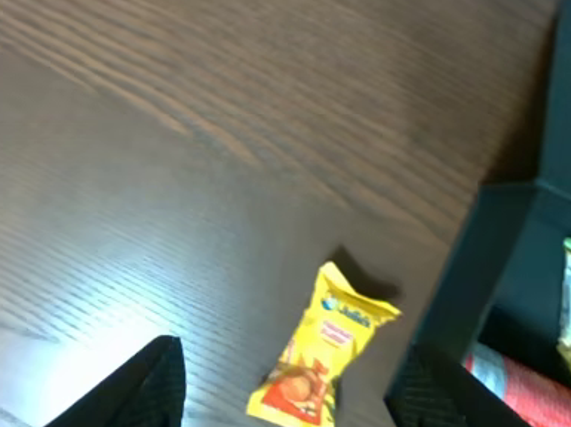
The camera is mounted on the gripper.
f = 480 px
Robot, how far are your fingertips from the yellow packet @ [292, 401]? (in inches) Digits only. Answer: 10.5
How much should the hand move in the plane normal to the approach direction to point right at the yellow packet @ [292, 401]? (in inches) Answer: right by 0.1, down by 8.2
